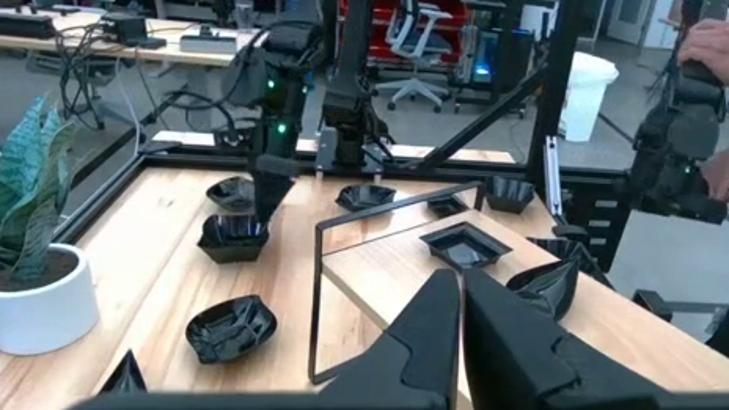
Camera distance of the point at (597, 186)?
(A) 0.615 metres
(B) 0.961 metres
(B)
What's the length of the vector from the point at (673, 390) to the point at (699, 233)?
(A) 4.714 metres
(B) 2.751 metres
(B)
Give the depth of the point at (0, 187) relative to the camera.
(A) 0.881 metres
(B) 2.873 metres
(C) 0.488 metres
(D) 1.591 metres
(C)
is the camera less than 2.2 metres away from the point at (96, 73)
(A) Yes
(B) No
(B)
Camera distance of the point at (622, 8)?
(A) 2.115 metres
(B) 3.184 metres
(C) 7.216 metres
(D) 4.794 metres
(D)
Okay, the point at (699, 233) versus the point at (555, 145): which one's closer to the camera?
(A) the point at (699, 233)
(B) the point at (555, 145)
(B)
